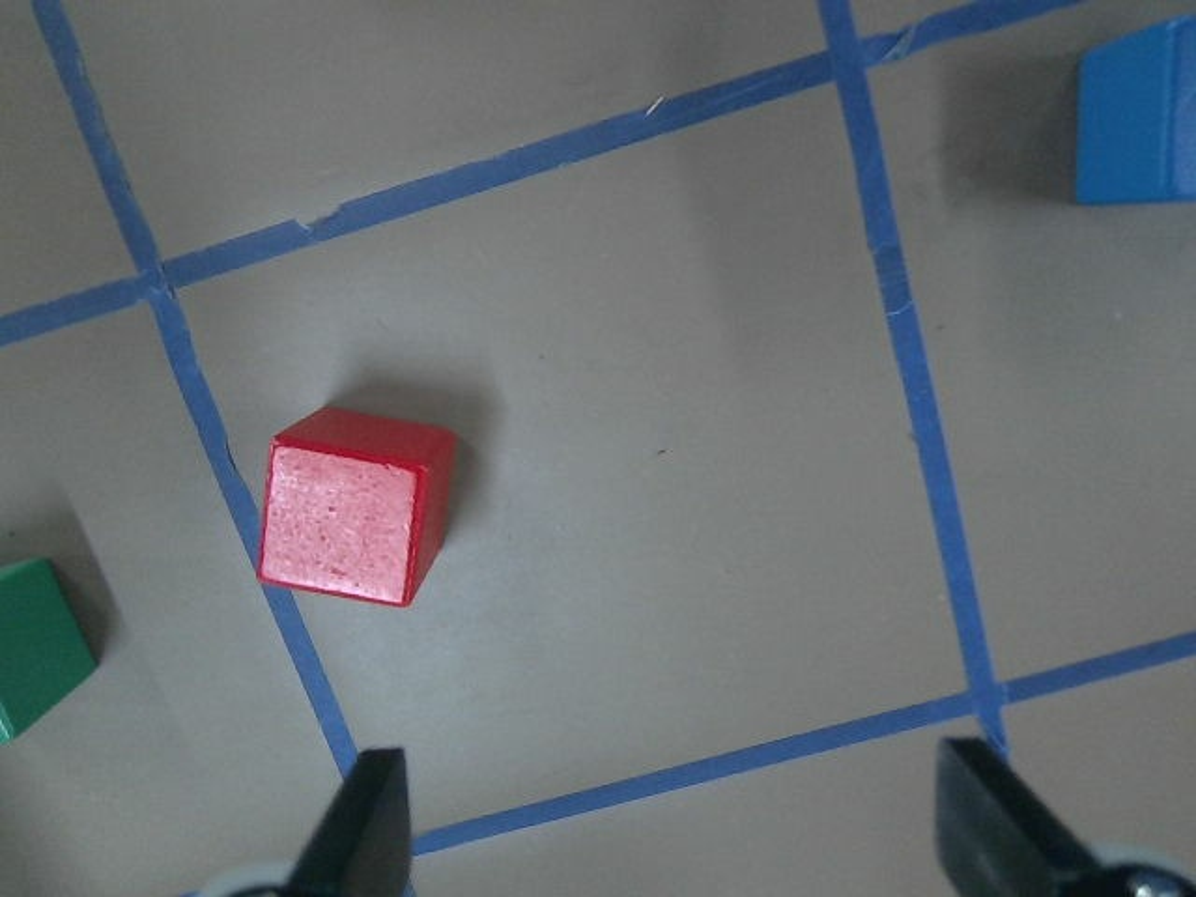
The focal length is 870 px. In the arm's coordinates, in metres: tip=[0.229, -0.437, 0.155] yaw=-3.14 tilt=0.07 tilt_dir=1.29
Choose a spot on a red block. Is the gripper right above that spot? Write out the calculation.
Red block: at (355, 514)
Spot straight below the gripper: (643, 528)
Gap right in the image ~ -0.090 m
Gap up in the image ~ 0.019 m
Image right, in the arm's axes = (cos(yaw), sin(yaw)) = (cos(-3.14), sin(-3.14)) = (-1.000, -0.002)
Image up, in the arm's axes = (-sin(yaw), cos(yaw)) = (0.002, -1.000)
Move = gap right * image right + gap up * image up = -0.090 * (-1.000, -0.002) + 0.019 * (0.002, -1.000) = (0.090, -0.019) m
Goal = tip + move = (0.229, -0.437) + (0.090, -0.019) = (0.319, -0.456) m
Distance to move = sqrt(0.090**2 + (-0.019)**2) = 0.092 m
Lined up (within 0.02 m)? 0.092 >= 0.02, so no
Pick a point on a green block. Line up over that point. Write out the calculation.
Green block: at (47, 662)
Spot straight below the gripper: (643, 528)
Gap right in the image ~ -0.214 m
Gap up in the image ~ -0.040 m
Image right, in the arm's axes = (cos(yaw), sin(yaw)) = (cos(-3.14), sin(-3.14)) = (-1.000, -0.002)
Image up, in the arm's axes = (-sin(yaw), cos(yaw)) = (0.002, -1.000)
Move = gap right * image right + gap up * image up = -0.214 * (-1.000, -0.002) + (-0.040) * (0.002, -1.000) = (0.214, 0.040) m
Goal = tip + move = (0.229, -0.437) + (0.214, 0.040) = (0.443, -0.397) m
Distance to move = sqrt(0.214**2 + 0.040**2) = 0.218 m
Lined up already (within 0.02 m)? 0.218 >= 0.02, so no
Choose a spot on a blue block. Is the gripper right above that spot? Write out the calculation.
Blue block: at (1135, 157)
Spot straight below the gripper: (643, 528)
Gap right in the image ~ 0.146 m
Gap up in the image ~ 0.121 m
Image right, in the arm's axes = (cos(yaw), sin(yaw)) = (cos(-3.14), sin(-3.14)) = (-1.000, -0.002)
Image up, in the arm's axes = (-sin(yaw), cos(yaw)) = (0.002, -1.000)
Move = gap right * image right + gap up * image up = 0.146 * (-1.000, -0.002) + 0.121 * (0.002, -1.000) = (-0.146, -0.121) m
Goal = tip + move = (0.229, -0.437) + (-0.146, -0.121) = (0.083, -0.558) m
Distance to move = sqrt((-0.146)**2 + (-0.121)**2) = 0.190 m
Lined up (within 0.02 m)? 0.190 >= 0.02, so no
